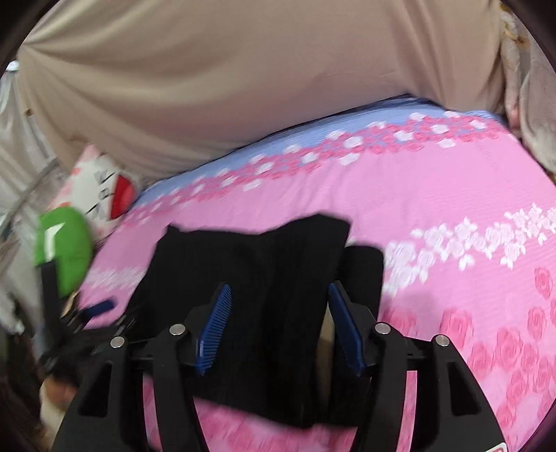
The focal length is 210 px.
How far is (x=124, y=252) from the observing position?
49.9 centimetres

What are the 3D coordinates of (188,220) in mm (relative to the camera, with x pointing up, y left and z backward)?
(31, 201, -454)

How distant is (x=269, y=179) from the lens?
0.431 m

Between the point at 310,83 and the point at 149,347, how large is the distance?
46.0 centimetres

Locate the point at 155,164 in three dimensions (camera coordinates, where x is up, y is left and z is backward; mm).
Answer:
(236, 423, -625)

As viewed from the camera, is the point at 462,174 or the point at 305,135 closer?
the point at 462,174

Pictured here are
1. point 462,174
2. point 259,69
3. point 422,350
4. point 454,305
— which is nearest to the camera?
point 422,350

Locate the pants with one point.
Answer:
(264, 264)

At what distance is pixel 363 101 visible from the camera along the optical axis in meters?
0.391

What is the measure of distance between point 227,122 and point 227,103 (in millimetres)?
57

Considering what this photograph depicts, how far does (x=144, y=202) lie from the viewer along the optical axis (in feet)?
2.296

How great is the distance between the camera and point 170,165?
62.6 centimetres

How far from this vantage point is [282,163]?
18.04 inches

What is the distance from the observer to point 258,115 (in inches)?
16.91

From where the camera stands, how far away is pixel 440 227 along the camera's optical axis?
0.695 feet

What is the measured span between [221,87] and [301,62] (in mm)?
170

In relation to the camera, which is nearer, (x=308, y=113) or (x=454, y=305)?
(x=454, y=305)

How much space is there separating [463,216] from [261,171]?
0.402 m
